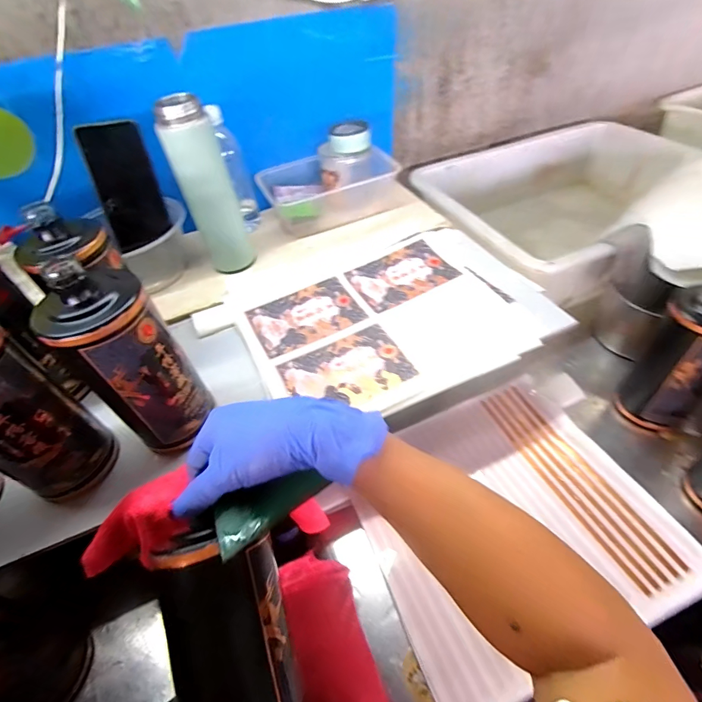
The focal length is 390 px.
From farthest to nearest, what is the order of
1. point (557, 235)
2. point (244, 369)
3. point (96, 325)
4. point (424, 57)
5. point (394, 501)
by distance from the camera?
1. point (557, 235)
2. point (424, 57)
3. point (244, 369)
4. point (96, 325)
5. point (394, 501)

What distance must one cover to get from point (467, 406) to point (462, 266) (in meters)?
0.189

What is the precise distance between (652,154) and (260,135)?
74.3 centimetres

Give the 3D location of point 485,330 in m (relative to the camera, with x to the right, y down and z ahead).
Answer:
(0.159, -0.024, 0.463)

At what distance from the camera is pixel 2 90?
1.528ft

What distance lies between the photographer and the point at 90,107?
495mm

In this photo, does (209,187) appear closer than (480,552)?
No

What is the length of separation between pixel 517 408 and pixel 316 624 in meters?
0.351

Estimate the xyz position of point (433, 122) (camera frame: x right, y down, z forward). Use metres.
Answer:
(0.151, -0.420, 0.730)

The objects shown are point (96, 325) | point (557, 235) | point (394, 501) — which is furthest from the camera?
point (557, 235)

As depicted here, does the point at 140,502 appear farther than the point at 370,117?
No

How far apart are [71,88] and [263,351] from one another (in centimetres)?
39.3

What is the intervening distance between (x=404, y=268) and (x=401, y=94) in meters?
0.338

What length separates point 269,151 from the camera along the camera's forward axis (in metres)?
0.624

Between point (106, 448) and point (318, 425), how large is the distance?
0.896 feet

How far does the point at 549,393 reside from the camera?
1.740 feet

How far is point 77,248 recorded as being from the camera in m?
0.352

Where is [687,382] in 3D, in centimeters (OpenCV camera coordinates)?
(36.4, 3.5, 42.4)

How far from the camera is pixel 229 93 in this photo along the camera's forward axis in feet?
1.803

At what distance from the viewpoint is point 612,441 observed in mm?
492

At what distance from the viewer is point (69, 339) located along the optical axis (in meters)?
0.277

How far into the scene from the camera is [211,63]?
1.735 ft

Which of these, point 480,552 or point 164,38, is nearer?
point 480,552
